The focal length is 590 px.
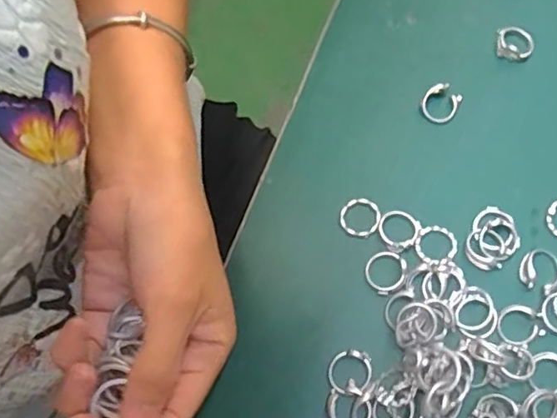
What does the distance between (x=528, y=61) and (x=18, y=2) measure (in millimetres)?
265

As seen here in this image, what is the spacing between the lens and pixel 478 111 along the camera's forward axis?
0.327m

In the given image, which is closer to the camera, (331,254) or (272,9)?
(331,254)

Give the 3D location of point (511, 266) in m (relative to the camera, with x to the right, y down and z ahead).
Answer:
(0.124, 0.031, 0.296)

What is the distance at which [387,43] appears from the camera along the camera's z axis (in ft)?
1.153

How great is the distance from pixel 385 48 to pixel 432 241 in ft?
0.406

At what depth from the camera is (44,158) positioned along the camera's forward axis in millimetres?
231

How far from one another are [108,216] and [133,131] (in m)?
0.040

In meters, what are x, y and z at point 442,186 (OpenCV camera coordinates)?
(0.091, -0.013, 0.314)

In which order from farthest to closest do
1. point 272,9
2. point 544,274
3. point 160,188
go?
1. point 272,9
2. point 544,274
3. point 160,188

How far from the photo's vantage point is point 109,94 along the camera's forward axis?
28.8cm

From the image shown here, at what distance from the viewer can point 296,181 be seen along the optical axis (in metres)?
0.323

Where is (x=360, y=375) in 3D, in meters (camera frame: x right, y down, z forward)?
(0.042, 0.082, 0.285)

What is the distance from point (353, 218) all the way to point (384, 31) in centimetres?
12.3

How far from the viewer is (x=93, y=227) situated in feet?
0.903

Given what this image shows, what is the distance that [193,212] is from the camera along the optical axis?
263mm

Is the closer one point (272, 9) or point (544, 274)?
point (544, 274)

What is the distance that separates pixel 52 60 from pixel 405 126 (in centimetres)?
18.5

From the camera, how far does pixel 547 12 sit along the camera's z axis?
1.138ft

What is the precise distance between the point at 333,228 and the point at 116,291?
0.112 m

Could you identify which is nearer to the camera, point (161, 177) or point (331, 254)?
point (161, 177)

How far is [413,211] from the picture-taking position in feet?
1.017

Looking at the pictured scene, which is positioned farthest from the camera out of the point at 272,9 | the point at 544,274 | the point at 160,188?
the point at 272,9
